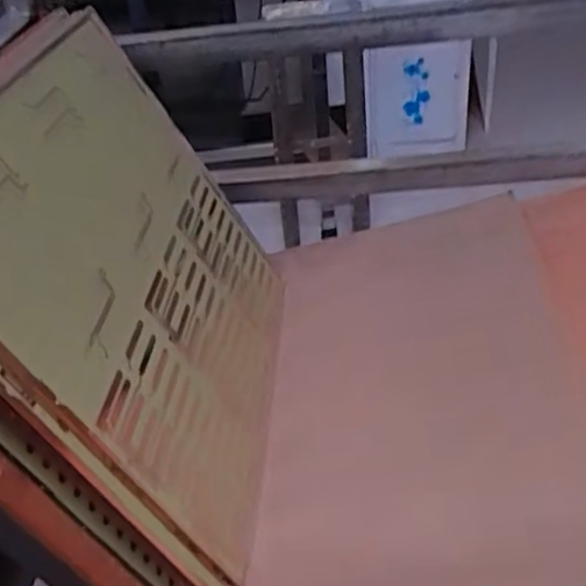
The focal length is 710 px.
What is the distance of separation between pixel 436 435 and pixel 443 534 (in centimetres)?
13.2

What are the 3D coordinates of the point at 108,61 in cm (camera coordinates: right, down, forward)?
(-21.6, -27.1, 83.7)

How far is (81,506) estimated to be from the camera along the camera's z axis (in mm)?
571

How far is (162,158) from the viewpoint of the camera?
2.814 feet

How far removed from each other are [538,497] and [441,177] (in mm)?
555

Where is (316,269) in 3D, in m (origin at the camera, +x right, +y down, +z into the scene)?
(0.035, -0.035, 1.080)

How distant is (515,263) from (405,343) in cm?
17.8

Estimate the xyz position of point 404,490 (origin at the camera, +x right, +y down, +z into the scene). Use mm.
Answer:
(104, 186, 675)

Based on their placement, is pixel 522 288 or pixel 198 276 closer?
pixel 198 276

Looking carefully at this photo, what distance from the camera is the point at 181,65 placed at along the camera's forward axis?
2.260 meters

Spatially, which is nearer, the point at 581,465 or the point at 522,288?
the point at 581,465

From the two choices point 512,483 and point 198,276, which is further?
point 198,276

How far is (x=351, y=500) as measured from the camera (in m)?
0.689

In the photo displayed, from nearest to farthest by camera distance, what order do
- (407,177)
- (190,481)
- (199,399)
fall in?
(190,481) < (199,399) < (407,177)

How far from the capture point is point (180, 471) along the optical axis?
24.35 inches

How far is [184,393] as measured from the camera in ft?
2.216

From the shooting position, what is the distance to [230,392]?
2.473 ft

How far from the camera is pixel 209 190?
0.958 m

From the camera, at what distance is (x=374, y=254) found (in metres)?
1.044

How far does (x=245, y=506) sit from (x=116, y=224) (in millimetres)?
302

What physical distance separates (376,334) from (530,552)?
0.408 metres

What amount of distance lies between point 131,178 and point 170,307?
0.488ft

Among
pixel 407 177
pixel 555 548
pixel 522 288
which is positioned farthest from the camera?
pixel 407 177
